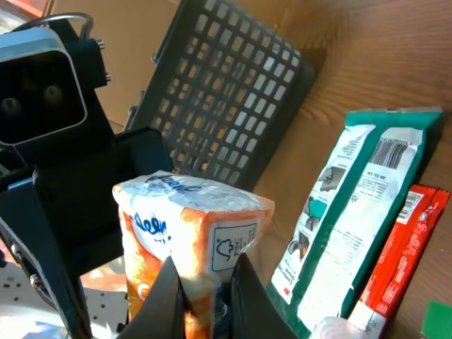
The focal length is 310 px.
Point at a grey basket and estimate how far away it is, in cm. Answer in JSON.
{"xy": [231, 83], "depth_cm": 53.2}
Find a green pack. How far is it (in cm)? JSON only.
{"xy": [359, 192], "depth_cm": 33.5}
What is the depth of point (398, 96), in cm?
36.1
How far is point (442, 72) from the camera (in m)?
0.318
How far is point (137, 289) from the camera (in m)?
0.105
